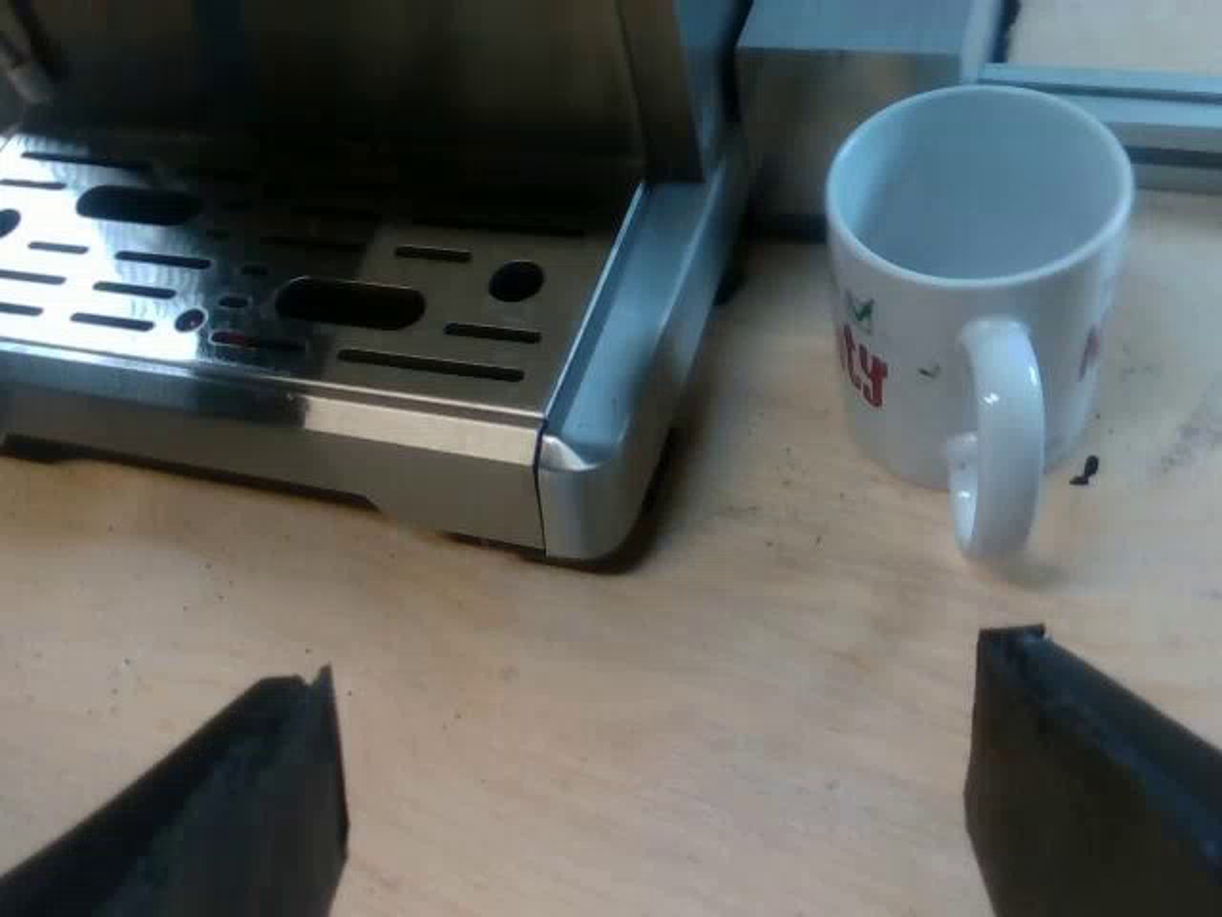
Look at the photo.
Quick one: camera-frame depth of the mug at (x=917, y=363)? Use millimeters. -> Somewhere near 333mm.
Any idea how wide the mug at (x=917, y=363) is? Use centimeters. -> About 7.8cm across.
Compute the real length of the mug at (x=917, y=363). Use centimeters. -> It's 12.3cm long.
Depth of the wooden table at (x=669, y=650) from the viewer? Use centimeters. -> Roughly 36.5cm.
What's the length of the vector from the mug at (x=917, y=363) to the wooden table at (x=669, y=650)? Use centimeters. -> About 11.5cm.
